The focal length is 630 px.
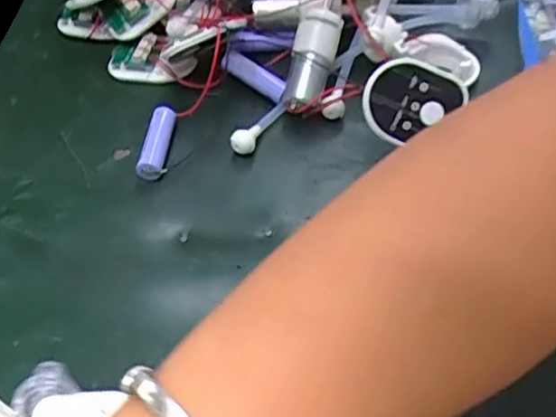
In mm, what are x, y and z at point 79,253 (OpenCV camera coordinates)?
(-102, 23, 322)

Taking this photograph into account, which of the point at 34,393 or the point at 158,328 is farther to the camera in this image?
the point at 158,328

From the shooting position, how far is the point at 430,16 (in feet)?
1.402

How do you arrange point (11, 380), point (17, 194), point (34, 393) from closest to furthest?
1. point (34, 393)
2. point (11, 380)
3. point (17, 194)

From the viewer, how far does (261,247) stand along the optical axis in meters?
0.330

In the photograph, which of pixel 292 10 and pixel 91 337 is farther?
pixel 292 10

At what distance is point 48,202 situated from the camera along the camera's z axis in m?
0.342

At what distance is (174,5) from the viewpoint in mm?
432

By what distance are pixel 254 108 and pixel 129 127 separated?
8.0cm

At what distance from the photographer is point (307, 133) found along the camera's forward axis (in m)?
0.388

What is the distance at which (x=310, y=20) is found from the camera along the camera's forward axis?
378 millimetres

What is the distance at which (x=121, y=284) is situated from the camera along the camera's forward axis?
12.24 inches

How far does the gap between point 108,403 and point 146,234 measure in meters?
0.109

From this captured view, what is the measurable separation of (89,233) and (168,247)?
0.139 feet

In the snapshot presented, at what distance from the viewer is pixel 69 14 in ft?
1.497

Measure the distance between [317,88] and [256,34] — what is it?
0.076 metres

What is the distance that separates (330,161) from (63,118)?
0.564 feet

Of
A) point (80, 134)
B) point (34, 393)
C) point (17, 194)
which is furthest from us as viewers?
point (80, 134)

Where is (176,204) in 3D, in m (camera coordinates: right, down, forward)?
(-0.056, -0.002, 0.349)

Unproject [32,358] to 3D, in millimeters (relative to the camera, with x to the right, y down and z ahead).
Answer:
(-115, 70, 294)

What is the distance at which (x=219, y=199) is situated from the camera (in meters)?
0.353

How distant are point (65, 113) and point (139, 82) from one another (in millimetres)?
52

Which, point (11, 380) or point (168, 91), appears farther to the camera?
point (168, 91)
